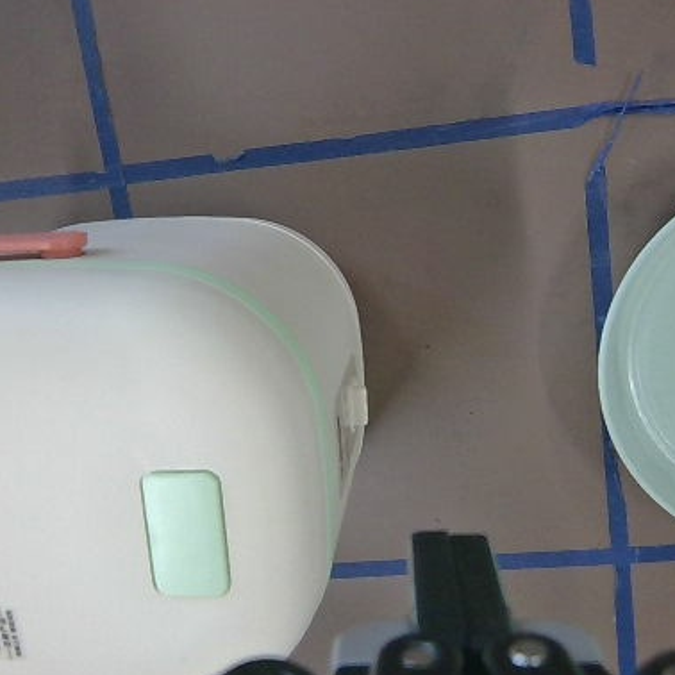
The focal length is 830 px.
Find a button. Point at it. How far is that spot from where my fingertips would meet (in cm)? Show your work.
Where the fingertips would meet: at (450, 590), depth ≈ 16.0 cm
Button: at (183, 504), depth ≈ 26.4 cm
Ahead = object depth - fingertip depth = 26.4 - 16.0 = 10.4 cm
Right of the fingertips ≈ -7.8 cm
Down from the fingertips ≈ 1.2 cm
Total distance = √(ahead² + right² + down²) = √(10.4² + (-7.8)² + 1.2²) = 13.1 cm
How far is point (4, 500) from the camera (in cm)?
26.9
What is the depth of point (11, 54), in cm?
42.0
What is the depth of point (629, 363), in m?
0.412
